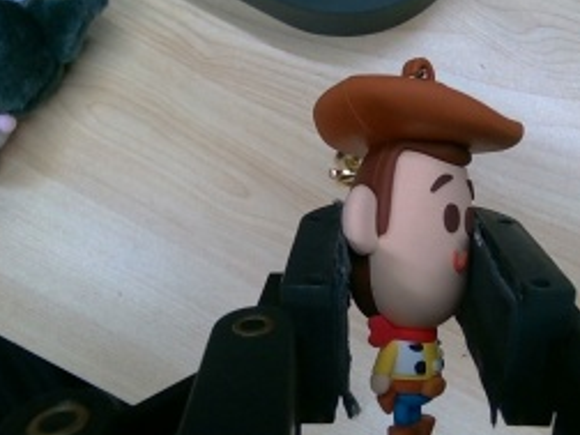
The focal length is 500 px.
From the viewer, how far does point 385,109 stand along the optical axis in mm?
90

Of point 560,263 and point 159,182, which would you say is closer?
point 560,263

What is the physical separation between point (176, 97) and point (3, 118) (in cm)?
8.6

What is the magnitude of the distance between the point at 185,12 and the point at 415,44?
0.13 meters

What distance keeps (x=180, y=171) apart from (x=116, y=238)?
0.05m

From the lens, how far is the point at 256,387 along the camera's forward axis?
6.1 centimetres

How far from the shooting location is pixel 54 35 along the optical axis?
27.6 centimetres

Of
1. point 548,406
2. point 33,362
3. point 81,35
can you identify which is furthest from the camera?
point 33,362

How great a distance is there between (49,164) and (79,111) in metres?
0.03

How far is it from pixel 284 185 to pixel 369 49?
0.293 ft

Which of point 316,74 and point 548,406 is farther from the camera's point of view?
point 316,74

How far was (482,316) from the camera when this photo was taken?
84 millimetres

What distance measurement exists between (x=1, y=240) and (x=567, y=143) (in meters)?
0.32

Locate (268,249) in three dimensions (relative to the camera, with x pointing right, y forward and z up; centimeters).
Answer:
(-1.1, 28.3, -1.8)

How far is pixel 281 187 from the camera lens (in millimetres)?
283

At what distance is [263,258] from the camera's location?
0.28 m

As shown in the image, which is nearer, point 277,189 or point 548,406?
point 548,406

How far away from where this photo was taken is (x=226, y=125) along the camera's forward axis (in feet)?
0.95

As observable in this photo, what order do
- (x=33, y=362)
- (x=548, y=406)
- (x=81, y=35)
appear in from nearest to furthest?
(x=548, y=406)
(x=81, y=35)
(x=33, y=362)

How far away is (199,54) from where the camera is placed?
0.963 feet

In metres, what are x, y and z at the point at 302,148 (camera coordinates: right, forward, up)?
(0.008, 0.282, 0.038)

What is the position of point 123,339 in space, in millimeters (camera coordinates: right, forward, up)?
(-92, 295, -69)

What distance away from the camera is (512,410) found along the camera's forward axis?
0.07 metres
